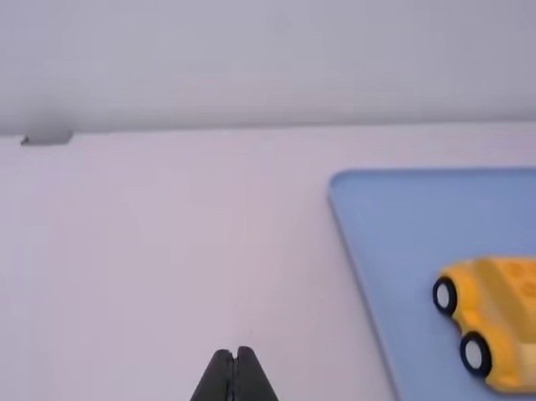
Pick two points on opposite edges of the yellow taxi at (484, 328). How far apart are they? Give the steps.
Physical size ≈ 7.9 cm
Edges: (484, 258), (484, 377)
Apparent size = 377 − 258 = 119 px
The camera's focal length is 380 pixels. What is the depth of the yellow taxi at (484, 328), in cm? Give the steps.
Depth = focal length × physical size / apparent size = 380 × 7.9 / 119 = 25.2 cm
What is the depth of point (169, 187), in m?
0.425
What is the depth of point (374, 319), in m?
0.282
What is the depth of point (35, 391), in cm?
24.7
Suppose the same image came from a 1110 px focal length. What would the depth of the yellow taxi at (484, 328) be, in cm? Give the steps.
Depth = focal length × physical size / apparent size = 1110 × 7.9 / 119 = 73.7 cm
